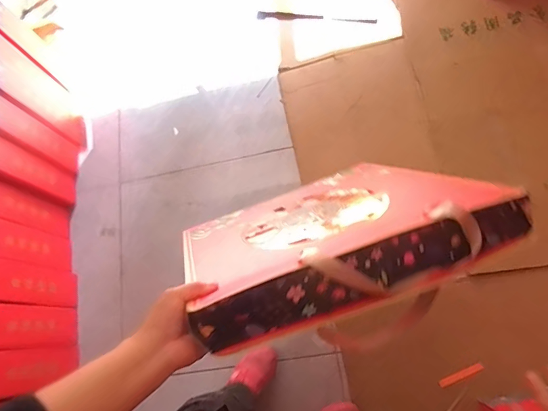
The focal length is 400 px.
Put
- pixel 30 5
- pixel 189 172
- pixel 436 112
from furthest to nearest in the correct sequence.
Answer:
1. pixel 30 5
2. pixel 189 172
3. pixel 436 112

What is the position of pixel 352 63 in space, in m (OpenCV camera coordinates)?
(0.247, -0.448, 1.278)

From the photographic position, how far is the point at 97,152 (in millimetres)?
1369

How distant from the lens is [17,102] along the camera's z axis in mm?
1183

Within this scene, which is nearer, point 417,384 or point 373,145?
point 417,384

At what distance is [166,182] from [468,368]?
0.986 m

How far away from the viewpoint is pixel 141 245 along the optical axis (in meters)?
1.236

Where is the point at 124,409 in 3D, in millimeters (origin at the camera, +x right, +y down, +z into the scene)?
(-144, 197, 390)

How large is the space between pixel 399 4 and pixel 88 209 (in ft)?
3.946

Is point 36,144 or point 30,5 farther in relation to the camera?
point 30,5

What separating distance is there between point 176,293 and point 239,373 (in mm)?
642

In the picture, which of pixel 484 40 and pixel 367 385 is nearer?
pixel 367 385

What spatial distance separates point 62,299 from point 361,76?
109.9 centimetres

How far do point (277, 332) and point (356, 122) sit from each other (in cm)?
89.0

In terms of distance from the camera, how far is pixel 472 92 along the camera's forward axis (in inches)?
45.95

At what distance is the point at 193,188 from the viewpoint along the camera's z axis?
1253mm

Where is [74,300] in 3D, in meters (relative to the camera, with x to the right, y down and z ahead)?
(-0.584, 0.278, 1.185)

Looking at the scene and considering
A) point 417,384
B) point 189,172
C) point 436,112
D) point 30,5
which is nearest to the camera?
point 417,384

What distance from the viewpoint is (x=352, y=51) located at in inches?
50.90

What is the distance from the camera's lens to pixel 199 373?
41.67 inches

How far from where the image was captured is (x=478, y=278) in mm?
1039

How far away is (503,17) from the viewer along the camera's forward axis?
1.220 metres

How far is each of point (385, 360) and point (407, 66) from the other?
0.854 m
